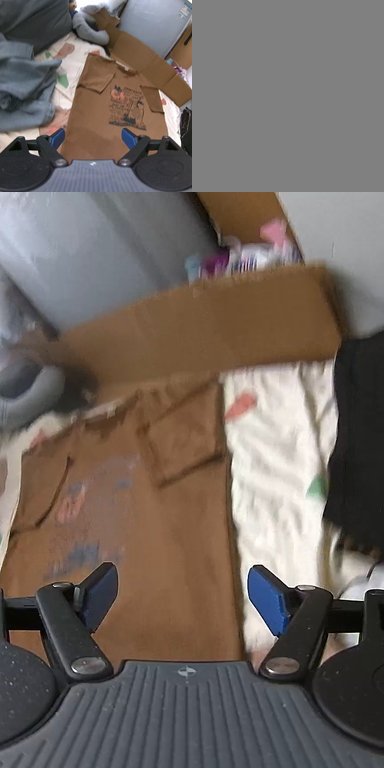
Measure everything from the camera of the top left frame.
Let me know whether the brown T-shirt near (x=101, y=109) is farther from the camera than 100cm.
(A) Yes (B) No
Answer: (B) No
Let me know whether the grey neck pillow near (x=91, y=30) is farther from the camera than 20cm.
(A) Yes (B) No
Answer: (A) Yes
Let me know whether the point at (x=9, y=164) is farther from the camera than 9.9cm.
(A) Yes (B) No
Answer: (B) No
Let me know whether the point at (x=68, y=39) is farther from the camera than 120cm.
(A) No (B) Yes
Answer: (A) No
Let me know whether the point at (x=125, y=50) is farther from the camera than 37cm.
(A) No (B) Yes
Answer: (B) Yes
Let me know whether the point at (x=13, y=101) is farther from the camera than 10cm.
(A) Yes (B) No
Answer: (A) Yes
